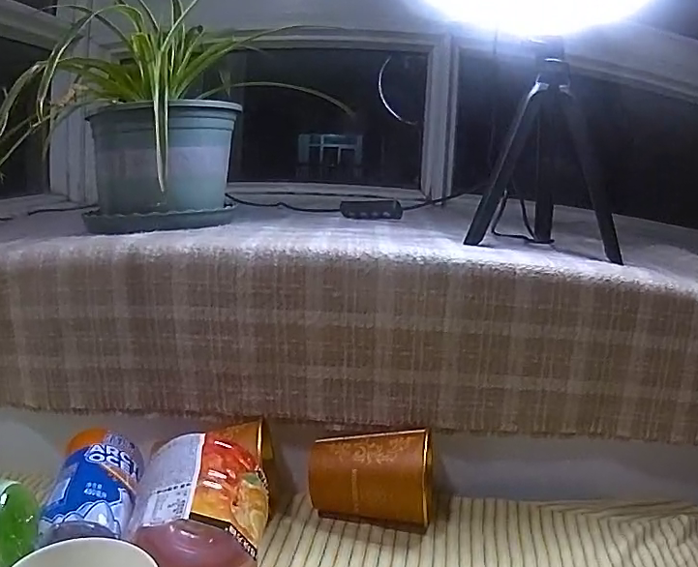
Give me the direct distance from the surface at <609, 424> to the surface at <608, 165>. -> 0.887 meters
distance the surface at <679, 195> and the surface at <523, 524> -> 1.046 meters
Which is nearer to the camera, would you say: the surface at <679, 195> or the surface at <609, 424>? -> the surface at <609, 424>
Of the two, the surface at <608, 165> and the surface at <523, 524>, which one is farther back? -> the surface at <608, 165>
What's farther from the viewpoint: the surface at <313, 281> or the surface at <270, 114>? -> the surface at <270, 114>
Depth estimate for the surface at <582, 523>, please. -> 0.396 meters
